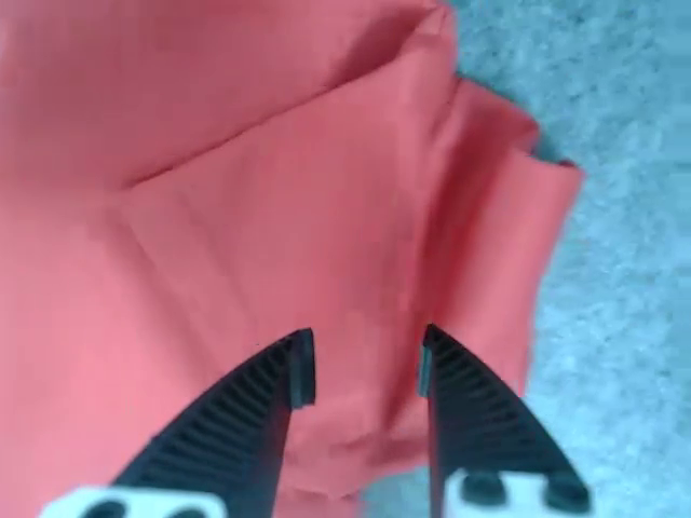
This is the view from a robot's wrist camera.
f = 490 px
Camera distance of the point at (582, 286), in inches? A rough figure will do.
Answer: Around 6in.
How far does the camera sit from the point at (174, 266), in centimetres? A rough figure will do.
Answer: Estimated at 15cm.
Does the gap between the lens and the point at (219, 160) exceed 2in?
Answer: yes
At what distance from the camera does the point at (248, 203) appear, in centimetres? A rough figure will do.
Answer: 15cm.
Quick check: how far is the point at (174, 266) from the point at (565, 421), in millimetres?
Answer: Roughly 144mm in a straight line.
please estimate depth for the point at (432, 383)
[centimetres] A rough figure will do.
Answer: 11cm, roughly.
